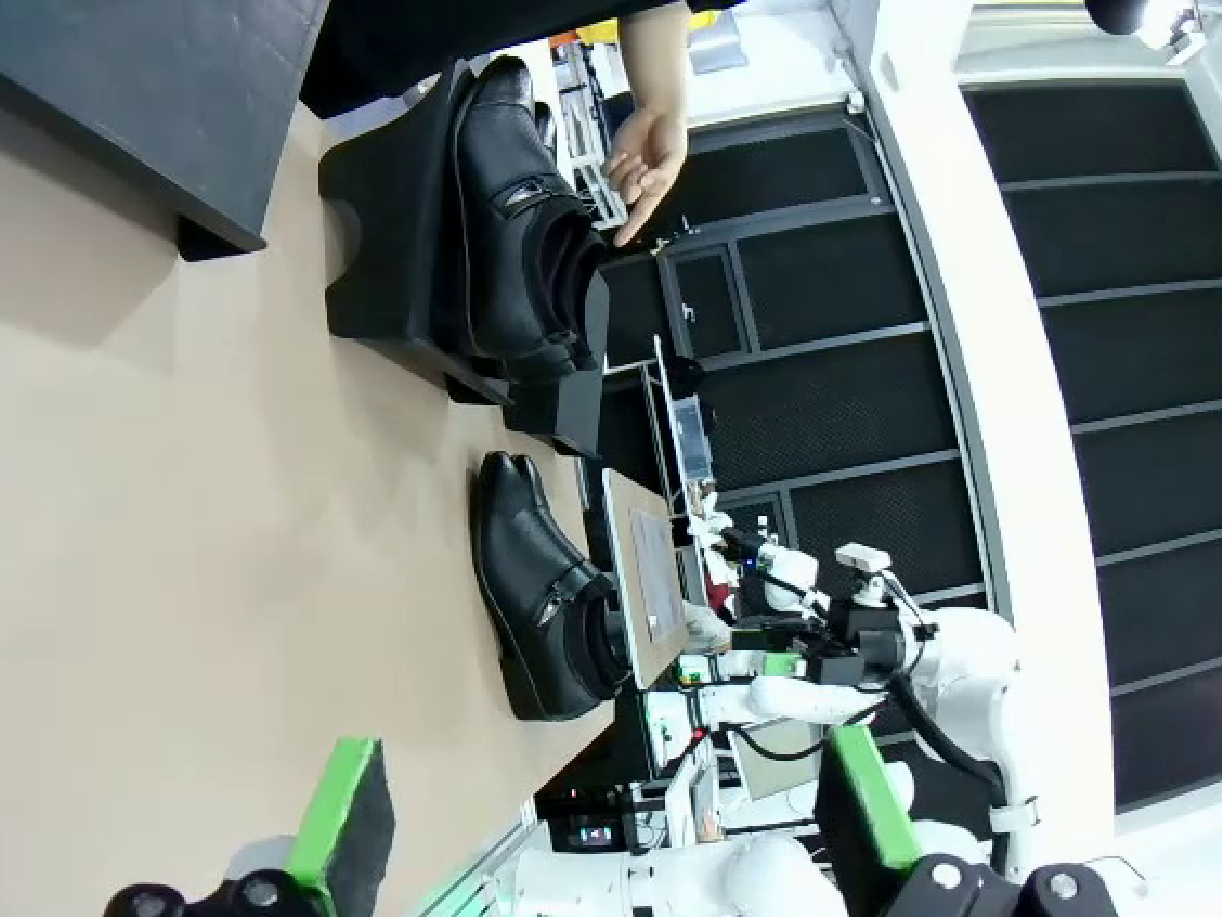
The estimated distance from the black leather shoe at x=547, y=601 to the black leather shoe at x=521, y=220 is 351mm.
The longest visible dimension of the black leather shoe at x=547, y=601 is 259mm.
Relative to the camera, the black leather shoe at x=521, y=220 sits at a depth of 540mm.
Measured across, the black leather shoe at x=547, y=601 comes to 116mm.
